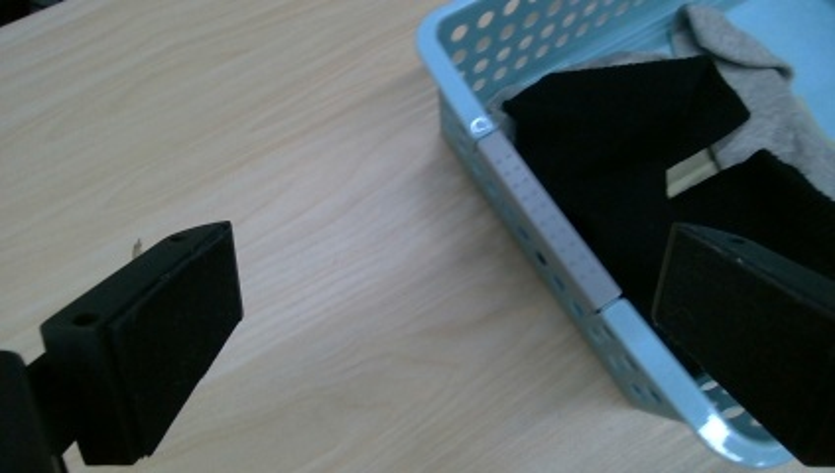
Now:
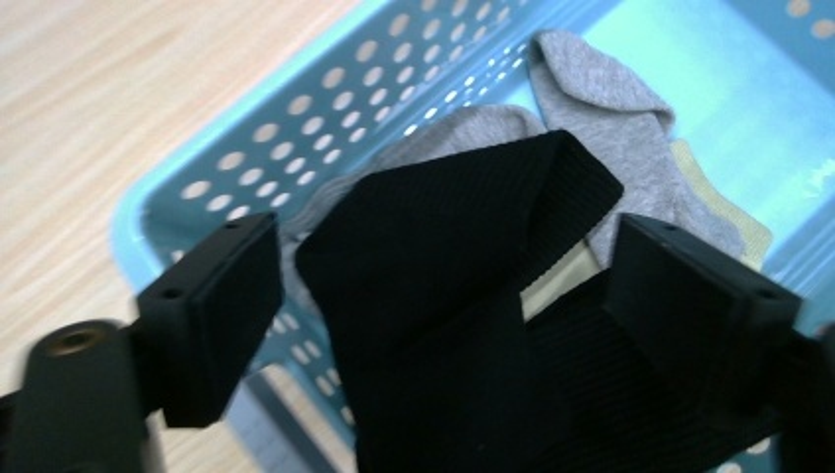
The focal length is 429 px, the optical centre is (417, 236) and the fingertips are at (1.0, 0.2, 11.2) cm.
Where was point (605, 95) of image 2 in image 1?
[736, 52]
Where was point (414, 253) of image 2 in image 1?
[594, 115]
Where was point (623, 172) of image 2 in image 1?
[749, 104]
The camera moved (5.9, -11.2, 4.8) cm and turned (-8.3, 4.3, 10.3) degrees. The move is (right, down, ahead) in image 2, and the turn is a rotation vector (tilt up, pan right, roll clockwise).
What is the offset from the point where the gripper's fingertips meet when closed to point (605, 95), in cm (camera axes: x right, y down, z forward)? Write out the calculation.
Match in image 1: (736, 52)
Lens distortion: small
Corrected for the turn = (736, 52) rotated by (8.3, -4.3, -10.3) degrees = (669, -70)
Shift in y = -70 - 95 = -165 px
Pixels from centre = -70 - 236 = -306 px
Depth = (focal length × move down - pixels from centre × move ahead) / shift = (429 × (-11.2) - (-306) × 4.8) / (-165) = (-4804.8 - (-1468.8)) / (-165) = -3336 / (-165) = 20.2 cm
Right of the camera = (x - centre x) × depth / focal length = (605 - 417) × 20.2 / 429 = 8.9 cm
Down from the camera = (y - centre y) × depth / focal length = (95 - 236) × 20.2 / 429 = -6.6 cm
Offset = (right, down, depth) - fingertips = (8.9, -6.6, 20.2) - (1.0, 0.2, 11.2) = (7.9, -6.8, 9.0) cm
Would the fingertips close on that exact spot? no
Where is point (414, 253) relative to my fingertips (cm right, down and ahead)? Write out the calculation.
Match in image 1: (594, 115)
Lens distortion: small
Corrected for the turn = (594, 115) rotated by (8.3, -4.3, -10.3) degrees = (536, 21)
Shift in y = 21 - 253 = -232 px
Pixels from centre = 21 - 236 = -215 px
Depth = (focal length × move down - pixels from centre × move ahead) / shift = (429 × (-11.2) - (-215) × 4.8) / (-232) = (-4804.8 - (-1032)) / (-232) = -3772.8 / (-232) = 16.3 cm
Right of the camera = (x - centre x) × depth / focal length = (414 - 417) × 16.3 / 429 = -0.1 cm
Down from the camera = (y - centre y) × depth / focal length = (253 - 236) × 16.3 / 429 = 0.6 cm
Offset = (right, down, depth) - fingertips = (-0.1, 0.6, 16.3) - (1.0, 0.2, 11.2) = (-1.1, 0.4, 5.1) cm
Would the fingertips close on that exact spot? no
